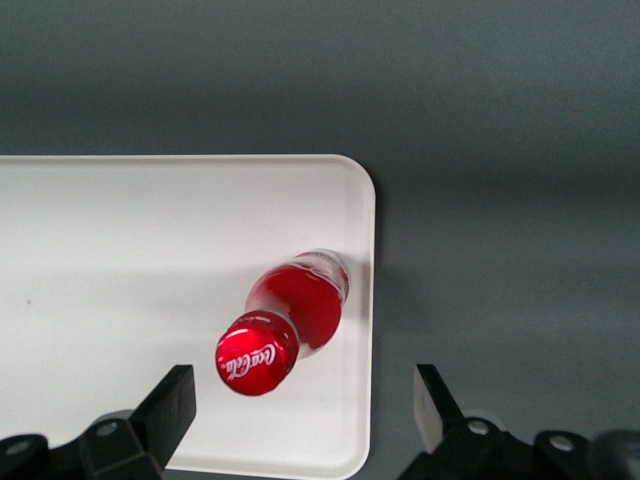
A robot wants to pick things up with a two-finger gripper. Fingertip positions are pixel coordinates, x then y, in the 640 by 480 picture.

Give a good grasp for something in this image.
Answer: [[225, 297], [316, 372]]

